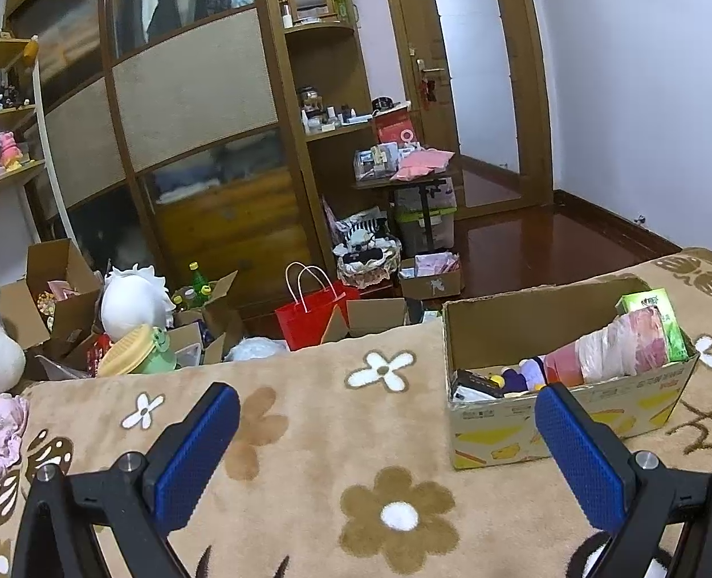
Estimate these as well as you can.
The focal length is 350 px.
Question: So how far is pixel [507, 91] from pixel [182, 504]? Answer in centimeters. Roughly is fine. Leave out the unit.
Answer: 227

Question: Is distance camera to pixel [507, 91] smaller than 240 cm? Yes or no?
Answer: Yes.

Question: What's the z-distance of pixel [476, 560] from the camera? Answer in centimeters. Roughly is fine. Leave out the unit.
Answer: 22

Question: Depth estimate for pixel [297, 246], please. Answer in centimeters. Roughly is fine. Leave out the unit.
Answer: 147

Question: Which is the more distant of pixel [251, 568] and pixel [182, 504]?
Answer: pixel [251, 568]

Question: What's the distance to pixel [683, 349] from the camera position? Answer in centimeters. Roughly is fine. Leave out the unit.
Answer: 20

